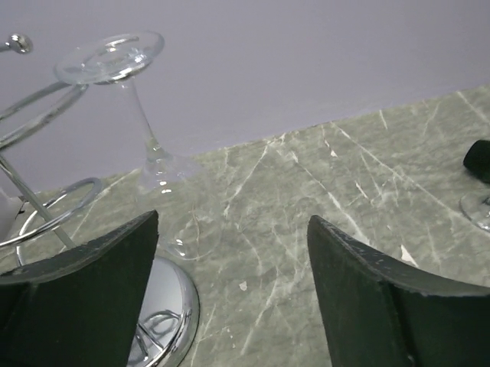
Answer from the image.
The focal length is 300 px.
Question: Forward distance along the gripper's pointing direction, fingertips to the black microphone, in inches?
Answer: 7 inches

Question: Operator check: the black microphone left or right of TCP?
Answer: Right

